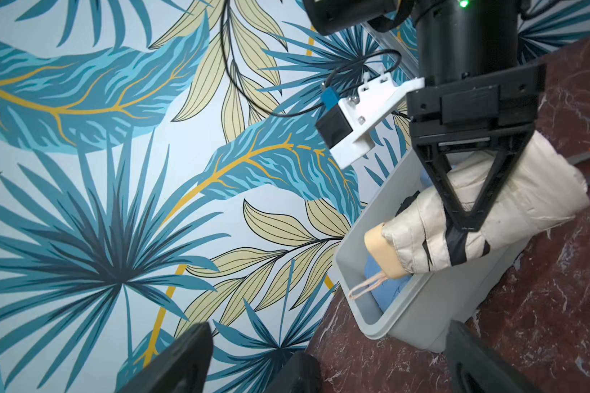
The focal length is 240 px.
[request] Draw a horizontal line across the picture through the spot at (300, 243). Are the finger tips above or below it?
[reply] Below
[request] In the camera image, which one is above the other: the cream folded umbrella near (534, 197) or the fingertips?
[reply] The cream folded umbrella near (534, 197)
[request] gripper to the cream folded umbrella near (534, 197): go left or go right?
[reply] Right
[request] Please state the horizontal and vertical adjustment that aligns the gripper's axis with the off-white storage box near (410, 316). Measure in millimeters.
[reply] Right by 109 mm / down by 183 mm
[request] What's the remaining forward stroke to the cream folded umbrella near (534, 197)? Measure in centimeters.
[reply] 8.1 cm
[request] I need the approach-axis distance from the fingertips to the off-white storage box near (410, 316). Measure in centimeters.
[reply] 15.0 cm
